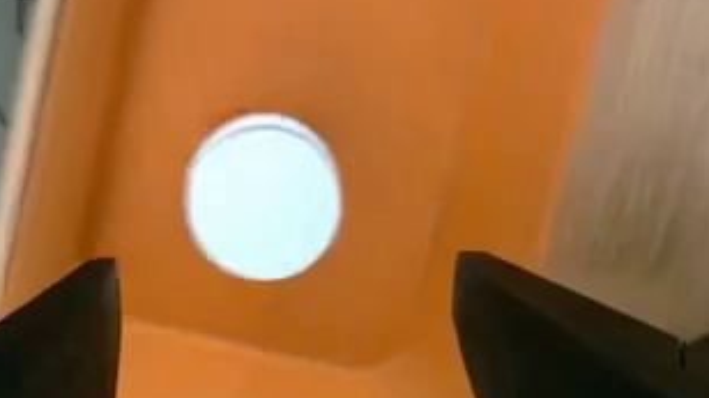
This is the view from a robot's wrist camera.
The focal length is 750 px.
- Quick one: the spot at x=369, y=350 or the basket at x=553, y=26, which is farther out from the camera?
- Farther: the spot at x=369, y=350
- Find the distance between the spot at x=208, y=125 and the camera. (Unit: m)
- 0.236 m, roughly.
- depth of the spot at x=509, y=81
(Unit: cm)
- The depth is 23.9 cm.
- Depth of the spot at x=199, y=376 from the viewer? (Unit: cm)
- About 22.8 cm from the camera.
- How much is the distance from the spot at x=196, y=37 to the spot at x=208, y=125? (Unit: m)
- Roughly 0.028 m in a straight line.
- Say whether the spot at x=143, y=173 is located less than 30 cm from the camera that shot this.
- yes
